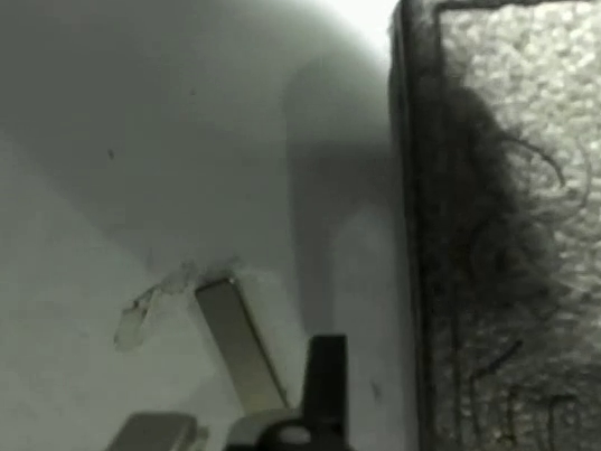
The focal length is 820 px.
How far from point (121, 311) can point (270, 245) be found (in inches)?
1.59

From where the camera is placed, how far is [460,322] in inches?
5.79

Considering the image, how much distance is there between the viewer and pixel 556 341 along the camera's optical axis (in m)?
0.144

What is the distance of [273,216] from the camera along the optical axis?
0.191 m

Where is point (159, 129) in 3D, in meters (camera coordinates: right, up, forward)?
(-0.032, 0.022, 0.194)

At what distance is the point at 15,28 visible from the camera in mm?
197

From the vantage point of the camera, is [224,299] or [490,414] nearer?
[490,414]

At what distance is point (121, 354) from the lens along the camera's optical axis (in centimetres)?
20.2

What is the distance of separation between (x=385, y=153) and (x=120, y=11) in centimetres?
6.7

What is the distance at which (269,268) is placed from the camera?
0.632 feet

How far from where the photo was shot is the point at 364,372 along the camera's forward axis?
19.0cm

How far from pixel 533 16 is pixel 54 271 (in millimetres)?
126

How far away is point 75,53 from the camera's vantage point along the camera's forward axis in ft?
0.641

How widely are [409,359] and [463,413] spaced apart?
0.040m

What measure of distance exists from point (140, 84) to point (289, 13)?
0.038 metres

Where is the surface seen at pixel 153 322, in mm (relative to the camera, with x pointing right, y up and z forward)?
(-35, -24, 200)

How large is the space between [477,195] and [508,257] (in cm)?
1.3

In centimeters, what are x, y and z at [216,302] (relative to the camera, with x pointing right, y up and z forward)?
(-2.0, -1.8, 19.6)

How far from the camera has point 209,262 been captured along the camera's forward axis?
0.641ft

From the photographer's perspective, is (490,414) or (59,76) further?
(59,76)
